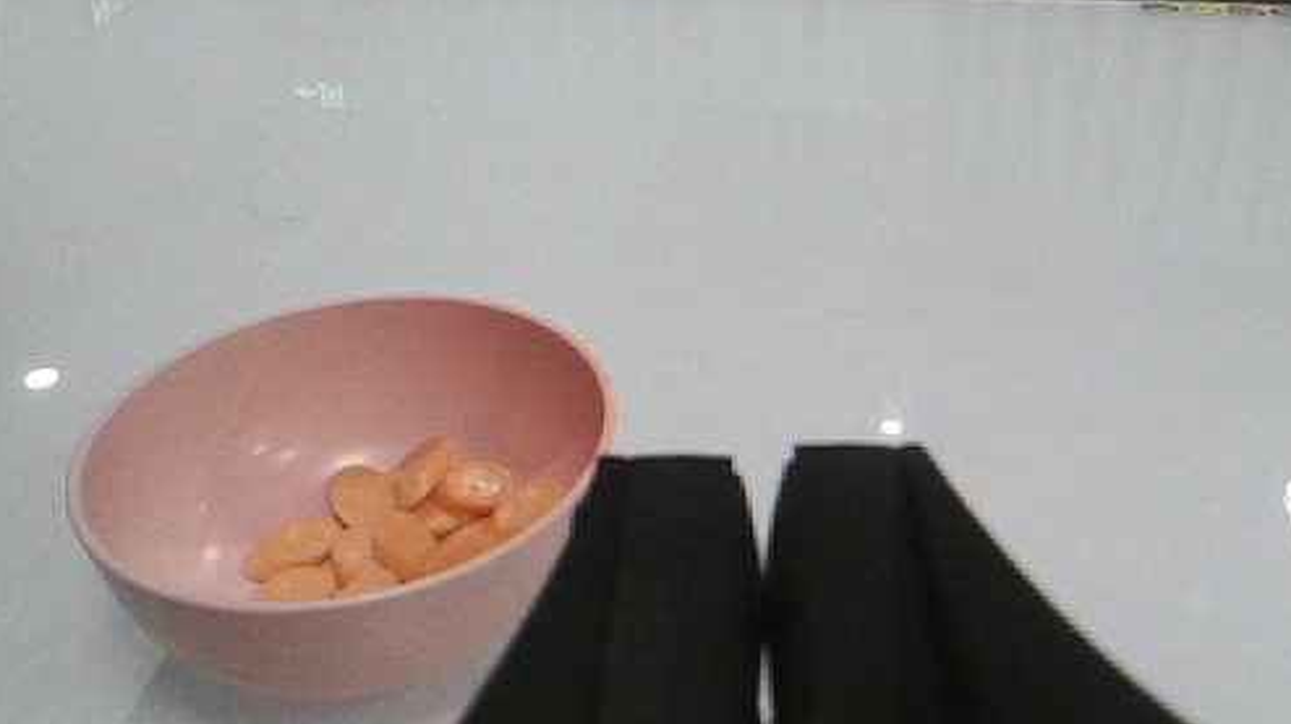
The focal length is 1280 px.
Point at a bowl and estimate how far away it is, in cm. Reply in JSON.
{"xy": [226, 445], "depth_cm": 36.9}
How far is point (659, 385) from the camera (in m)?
0.455
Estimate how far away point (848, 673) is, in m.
0.088
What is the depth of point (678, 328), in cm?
49.2
